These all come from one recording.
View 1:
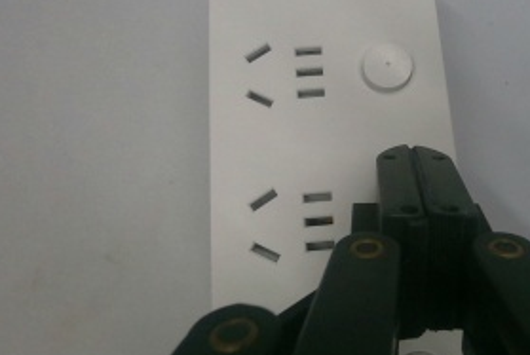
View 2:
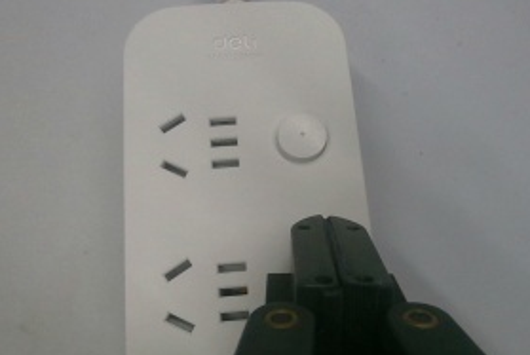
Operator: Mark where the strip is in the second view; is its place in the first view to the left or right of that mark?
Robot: Right.
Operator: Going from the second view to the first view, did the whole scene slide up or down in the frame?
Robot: Up.
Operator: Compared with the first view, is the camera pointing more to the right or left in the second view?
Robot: Right.
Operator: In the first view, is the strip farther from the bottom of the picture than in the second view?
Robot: Yes.
